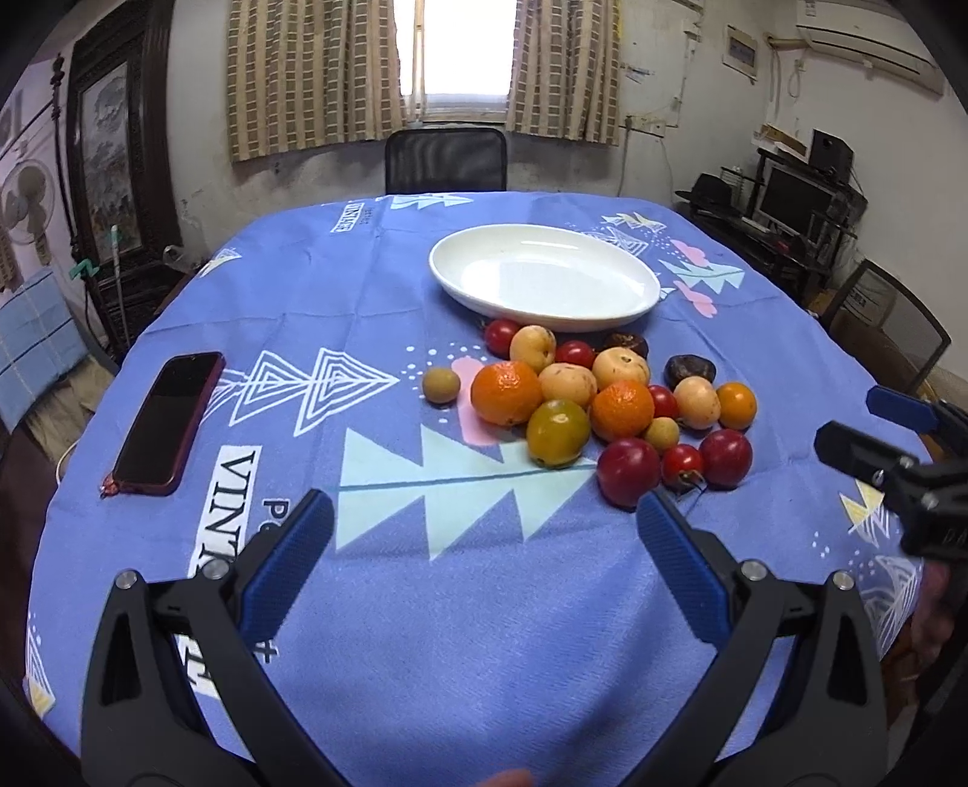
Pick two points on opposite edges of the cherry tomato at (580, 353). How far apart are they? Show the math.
Actual size ≈ 3.2 cm
Endpoints: (557, 349), (595, 357)
Size in pixels = √((595 − 557)² + (357 − 349)²) = 39 px
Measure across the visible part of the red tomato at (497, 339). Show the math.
Actual size ≈ 3.1 cm
Endpoints: (492, 354), (506, 319)
Size in pixels = √((506 − 492)² + (354 − 319)²) = 38 px
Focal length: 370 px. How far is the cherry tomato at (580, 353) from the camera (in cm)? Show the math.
Depth = focal length × actual size / size in pixels = 370 × 3.2 / 39 = 30.4 cm
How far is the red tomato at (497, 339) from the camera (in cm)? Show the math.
Depth = focal length × actual size / size in pixels = 370 × 3.1 / 38 = 30.2 cm
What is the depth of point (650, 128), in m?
1.263
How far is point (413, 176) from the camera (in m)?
1.122
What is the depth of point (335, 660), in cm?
13.0
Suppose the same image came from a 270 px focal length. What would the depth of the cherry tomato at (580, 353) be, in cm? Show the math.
Depth = focal length × actual size / size in pixels = 270 × 3.2 / 39 = 22.2 cm
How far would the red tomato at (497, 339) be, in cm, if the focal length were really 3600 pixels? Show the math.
Depth = focal length × actual size / size in pixels = 3600 × 3.1 / 38 = 293.7 cm
